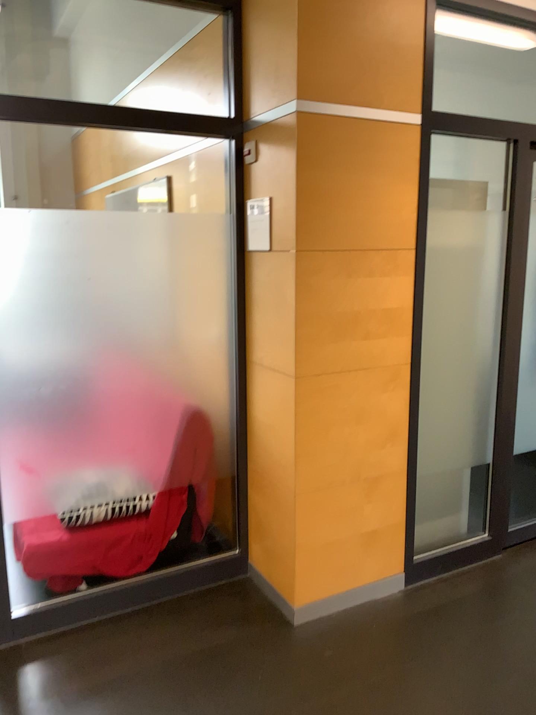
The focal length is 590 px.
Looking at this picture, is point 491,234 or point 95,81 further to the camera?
point 95,81

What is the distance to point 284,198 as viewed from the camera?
2.32m

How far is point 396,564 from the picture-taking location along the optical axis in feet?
9.12

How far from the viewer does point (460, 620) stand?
2.56 metres

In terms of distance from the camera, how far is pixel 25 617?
2455 millimetres

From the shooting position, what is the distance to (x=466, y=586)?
2.80 meters

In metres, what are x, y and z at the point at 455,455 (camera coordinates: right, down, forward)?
(0.96, 0.54, 3.03)

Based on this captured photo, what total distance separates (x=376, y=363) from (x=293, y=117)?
1054mm

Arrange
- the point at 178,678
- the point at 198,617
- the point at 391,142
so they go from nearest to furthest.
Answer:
the point at 178,678 → the point at 391,142 → the point at 198,617

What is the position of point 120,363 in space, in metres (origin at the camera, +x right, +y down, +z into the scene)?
(-0.62, 0.06, 2.52)

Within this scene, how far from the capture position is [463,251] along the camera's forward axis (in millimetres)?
2807

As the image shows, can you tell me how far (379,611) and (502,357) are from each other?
1.32 m

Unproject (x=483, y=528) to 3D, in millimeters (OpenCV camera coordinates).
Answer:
(1128, 930, 3098)

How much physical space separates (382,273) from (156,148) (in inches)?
76.1

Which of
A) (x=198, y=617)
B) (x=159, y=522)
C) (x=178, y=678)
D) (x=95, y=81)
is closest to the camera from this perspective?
(x=178, y=678)

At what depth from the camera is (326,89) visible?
222 centimetres

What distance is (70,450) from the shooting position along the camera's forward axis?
2463 millimetres

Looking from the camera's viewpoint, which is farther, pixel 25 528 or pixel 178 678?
pixel 25 528

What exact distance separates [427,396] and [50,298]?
1790 millimetres

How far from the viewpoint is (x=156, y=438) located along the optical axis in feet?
8.73

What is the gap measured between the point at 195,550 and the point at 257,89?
212 centimetres

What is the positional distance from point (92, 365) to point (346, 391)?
106cm

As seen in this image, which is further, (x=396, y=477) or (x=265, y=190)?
(x=396, y=477)
